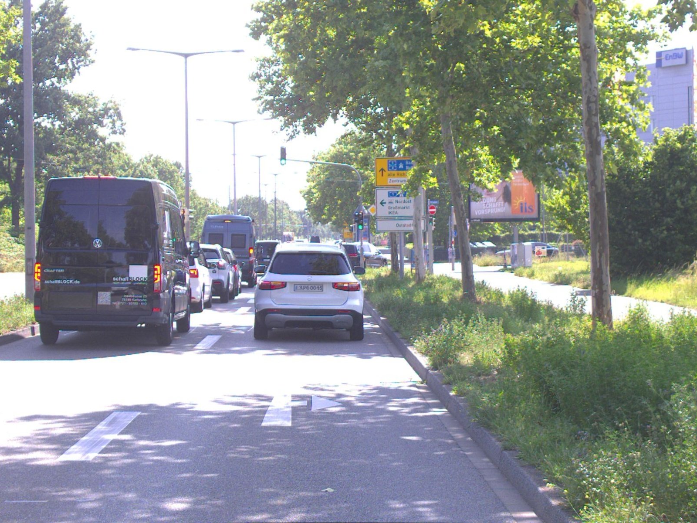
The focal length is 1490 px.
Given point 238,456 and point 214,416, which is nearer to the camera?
point 238,456

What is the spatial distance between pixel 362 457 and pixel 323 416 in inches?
111

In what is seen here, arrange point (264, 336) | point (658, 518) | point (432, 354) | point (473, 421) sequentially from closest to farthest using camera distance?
point (658, 518) < point (473, 421) < point (432, 354) < point (264, 336)

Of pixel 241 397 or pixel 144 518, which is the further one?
pixel 241 397

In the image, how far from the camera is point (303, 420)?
13.4 m

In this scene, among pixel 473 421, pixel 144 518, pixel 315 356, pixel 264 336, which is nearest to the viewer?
pixel 144 518

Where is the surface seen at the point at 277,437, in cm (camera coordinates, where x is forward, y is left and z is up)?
(1215, 57, -142)

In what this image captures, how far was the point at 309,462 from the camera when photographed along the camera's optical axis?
420 inches

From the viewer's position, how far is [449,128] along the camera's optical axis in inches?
1422

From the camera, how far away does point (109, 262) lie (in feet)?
71.3

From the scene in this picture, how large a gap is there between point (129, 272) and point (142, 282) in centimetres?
32

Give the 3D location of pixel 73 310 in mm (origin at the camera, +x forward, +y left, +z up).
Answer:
(21741, 4015, -717)

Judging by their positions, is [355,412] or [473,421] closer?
[473,421]

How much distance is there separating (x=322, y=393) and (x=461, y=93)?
1796cm

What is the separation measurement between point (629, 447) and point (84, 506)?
3.24m

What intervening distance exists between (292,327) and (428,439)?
12075mm

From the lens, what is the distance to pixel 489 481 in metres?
9.92

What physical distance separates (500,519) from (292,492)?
1.56 meters

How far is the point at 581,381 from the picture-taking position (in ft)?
37.5

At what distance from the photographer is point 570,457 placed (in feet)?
30.3

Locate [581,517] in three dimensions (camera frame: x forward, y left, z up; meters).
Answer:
(7.84, -1.22, -1.33)

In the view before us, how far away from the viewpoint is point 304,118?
59663 mm

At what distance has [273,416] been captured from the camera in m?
13.7
